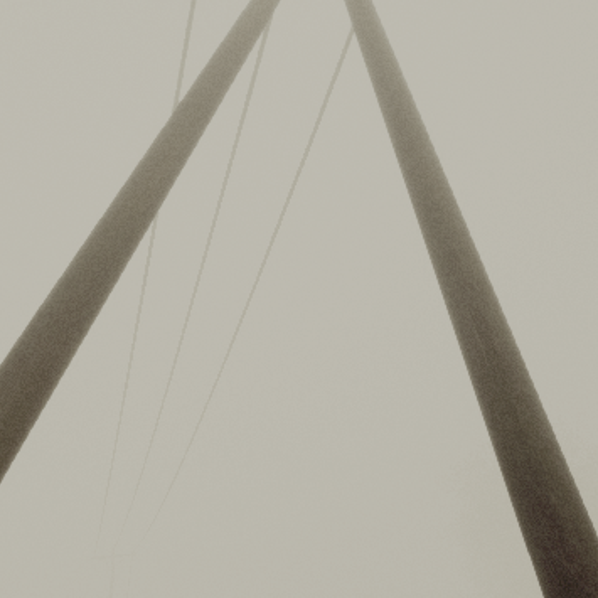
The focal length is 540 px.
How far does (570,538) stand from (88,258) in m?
2.35

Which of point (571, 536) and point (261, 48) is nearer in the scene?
point (571, 536)

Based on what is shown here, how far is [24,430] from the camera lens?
2136mm

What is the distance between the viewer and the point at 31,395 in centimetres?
216

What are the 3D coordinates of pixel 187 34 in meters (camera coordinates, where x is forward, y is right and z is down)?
(8.21, -1.80, -4.26)

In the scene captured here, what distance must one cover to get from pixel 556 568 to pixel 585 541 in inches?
5.9

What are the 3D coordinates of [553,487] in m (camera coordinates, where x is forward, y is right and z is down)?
(2.29, 0.99, 0.73)

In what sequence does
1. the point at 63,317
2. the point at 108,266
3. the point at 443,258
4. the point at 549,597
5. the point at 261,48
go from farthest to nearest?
the point at 261,48 > the point at 443,258 > the point at 108,266 > the point at 63,317 > the point at 549,597

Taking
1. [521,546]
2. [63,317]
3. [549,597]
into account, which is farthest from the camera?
[521,546]

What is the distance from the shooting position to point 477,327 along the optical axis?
8.99 ft

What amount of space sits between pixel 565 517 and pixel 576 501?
99mm

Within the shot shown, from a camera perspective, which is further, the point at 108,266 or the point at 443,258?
the point at 443,258

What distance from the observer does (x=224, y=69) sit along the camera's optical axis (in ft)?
12.4

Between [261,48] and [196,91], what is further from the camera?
[261,48]

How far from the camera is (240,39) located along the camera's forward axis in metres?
4.03

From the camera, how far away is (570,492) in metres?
2.29

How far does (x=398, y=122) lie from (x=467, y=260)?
1.28 meters
